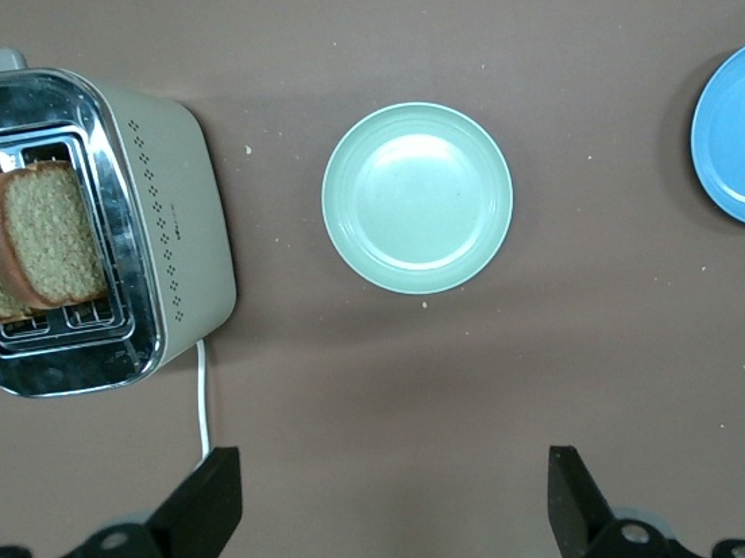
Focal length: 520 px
<question>Would moving the gripper ahead by 400 millimeters carry its fingertips past the slice?
A. Yes
B. No</question>
<answer>A. Yes</answer>
<question>which direction does the slice need to go to line up with the gripper, right or left as seen in the picture?
A. left
B. right</question>
<answer>B. right</answer>
<question>Would the fingertips go beyond being level with the toaster if the gripper moved 200 millimeters the way it points?
A. No
B. Yes</question>
<answer>A. No</answer>
<question>If the goal is clearance from the toaster, is the correct sideways move for the gripper right or left?
A. left
B. right</question>
<answer>B. right</answer>
<question>vertically in the picture, does the toaster go down or up to reach the slice?
A. down
B. up</question>
<answer>A. down</answer>
